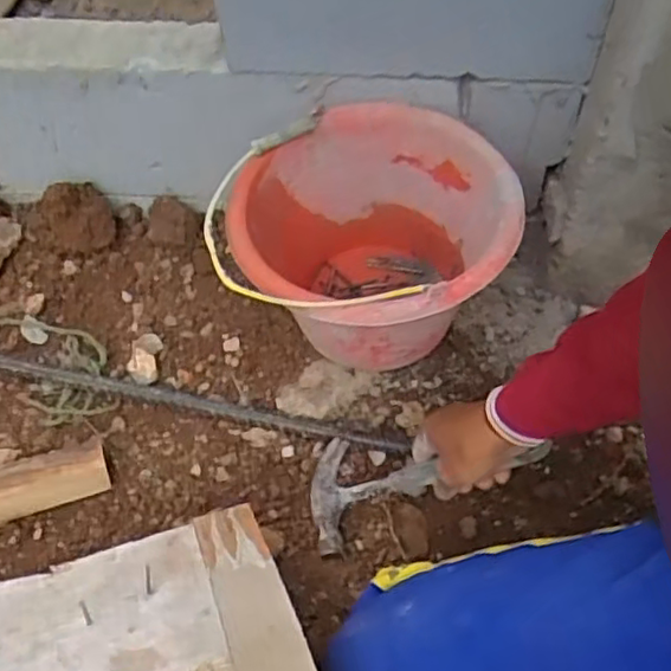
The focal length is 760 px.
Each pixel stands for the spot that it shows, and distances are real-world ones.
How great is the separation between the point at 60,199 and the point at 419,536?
1.962ft

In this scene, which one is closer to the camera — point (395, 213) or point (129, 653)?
point (129, 653)

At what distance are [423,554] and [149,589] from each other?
0.934 feet

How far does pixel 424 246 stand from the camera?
98.1cm

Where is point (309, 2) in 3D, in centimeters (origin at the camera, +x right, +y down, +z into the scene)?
(-2.7, -34.5, 77.8)

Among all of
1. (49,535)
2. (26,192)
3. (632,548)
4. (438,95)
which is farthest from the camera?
(26,192)

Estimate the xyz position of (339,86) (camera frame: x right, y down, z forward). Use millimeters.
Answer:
(4, -282, 851)

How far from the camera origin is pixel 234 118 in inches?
36.46

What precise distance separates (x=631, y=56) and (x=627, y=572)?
1.612ft

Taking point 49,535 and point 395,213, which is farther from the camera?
point 395,213

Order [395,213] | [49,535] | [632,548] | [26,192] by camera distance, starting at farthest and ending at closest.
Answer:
[26,192]
[395,213]
[49,535]
[632,548]

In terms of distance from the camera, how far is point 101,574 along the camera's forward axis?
66.3 centimetres

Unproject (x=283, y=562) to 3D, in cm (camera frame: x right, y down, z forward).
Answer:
(-5.2, 22.7, 76.0)

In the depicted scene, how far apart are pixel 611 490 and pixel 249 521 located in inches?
15.61

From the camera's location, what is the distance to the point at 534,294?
101.5cm

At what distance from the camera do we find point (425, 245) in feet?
3.22

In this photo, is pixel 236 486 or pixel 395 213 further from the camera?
pixel 395 213

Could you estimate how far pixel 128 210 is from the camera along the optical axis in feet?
3.44

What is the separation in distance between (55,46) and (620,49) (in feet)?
2.05

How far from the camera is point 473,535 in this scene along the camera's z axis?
0.82 metres

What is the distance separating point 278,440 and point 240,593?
23.1 centimetres

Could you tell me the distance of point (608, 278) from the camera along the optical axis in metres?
0.94

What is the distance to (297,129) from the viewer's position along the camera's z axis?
0.84m
